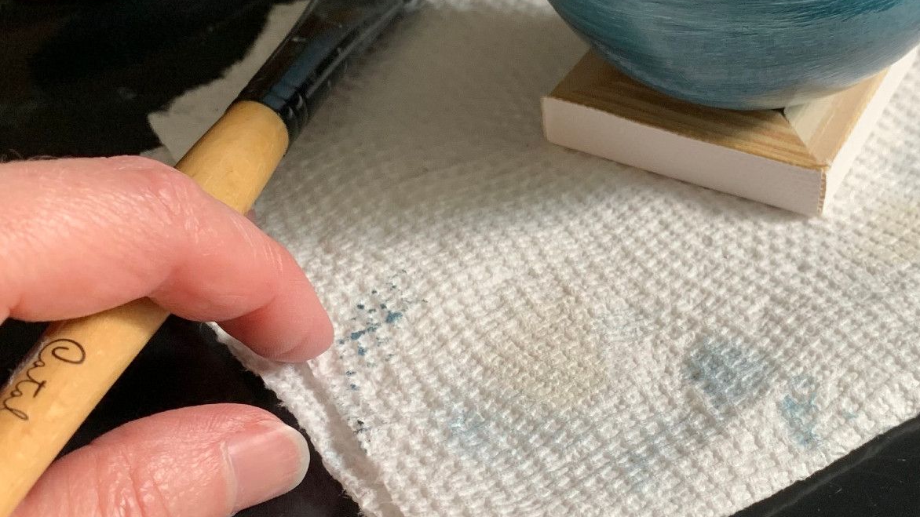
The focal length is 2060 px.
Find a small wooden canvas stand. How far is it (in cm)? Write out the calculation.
Position in the image: (721, 133)
Edge pixels: (545, 118), (859, 146)
Size in pixels = sqrt((859 - 545)^2 + (146 - 118)^2) = 315 px
Actual size ≈ 6.1 cm
Depth = focal length * actual size / size in pixels = 2060 * 6.1 / 315 = 39.9 cm
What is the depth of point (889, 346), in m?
0.366
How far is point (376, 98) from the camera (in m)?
0.427
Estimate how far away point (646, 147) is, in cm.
40.1
